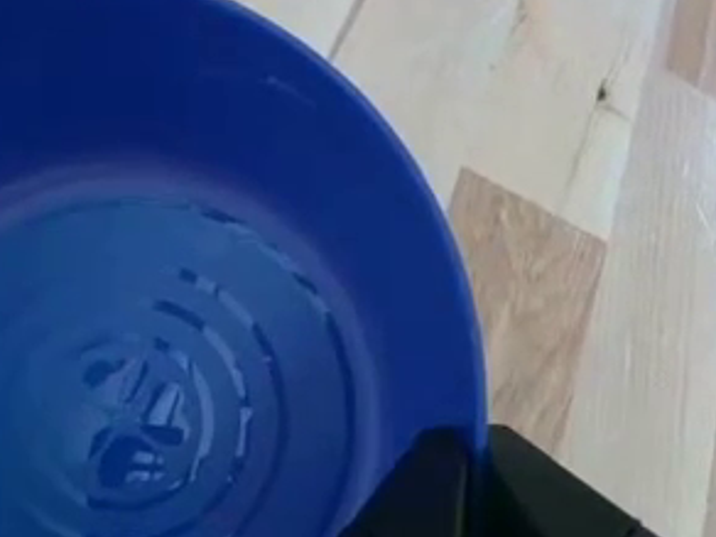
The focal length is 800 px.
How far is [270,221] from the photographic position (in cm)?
14.7

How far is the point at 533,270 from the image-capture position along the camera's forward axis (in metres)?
0.209

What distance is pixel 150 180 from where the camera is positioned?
148 mm

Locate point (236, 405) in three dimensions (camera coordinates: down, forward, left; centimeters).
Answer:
(2.6, 14.7, 2.2)

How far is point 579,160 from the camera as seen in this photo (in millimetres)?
230

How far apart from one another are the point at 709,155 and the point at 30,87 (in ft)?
0.660

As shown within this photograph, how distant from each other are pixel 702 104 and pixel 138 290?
0.646 feet

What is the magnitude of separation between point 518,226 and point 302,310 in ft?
0.287

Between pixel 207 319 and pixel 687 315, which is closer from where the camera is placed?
pixel 207 319

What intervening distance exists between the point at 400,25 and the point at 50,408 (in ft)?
0.463

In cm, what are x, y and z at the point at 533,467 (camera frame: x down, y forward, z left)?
(2.3, 8.9, -2.0)

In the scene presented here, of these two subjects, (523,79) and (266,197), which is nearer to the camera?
(266,197)

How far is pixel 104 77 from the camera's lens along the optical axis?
13.7cm

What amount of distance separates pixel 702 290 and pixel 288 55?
0.153m

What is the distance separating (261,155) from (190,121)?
0.013m

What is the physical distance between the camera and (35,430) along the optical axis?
0.146 metres

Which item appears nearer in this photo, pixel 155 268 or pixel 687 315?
pixel 155 268

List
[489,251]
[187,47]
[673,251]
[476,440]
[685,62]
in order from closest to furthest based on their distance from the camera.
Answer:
[476,440]
[187,47]
[489,251]
[673,251]
[685,62]

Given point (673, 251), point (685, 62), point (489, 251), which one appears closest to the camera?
point (489, 251)

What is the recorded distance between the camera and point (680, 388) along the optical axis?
210 millimetres

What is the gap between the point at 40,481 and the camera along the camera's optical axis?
5.70 inches

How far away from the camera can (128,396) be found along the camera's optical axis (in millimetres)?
148

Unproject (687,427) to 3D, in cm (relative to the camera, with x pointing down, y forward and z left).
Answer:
(4.3, 20.6, -8.9)
